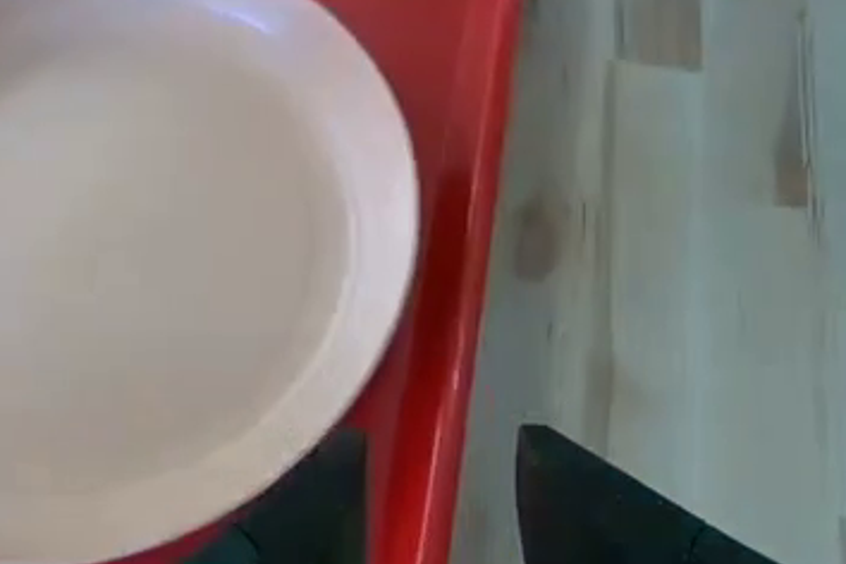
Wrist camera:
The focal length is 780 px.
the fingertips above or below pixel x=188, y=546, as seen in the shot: above
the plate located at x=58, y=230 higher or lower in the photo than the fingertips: higher
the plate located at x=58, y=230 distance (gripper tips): 24.9cm
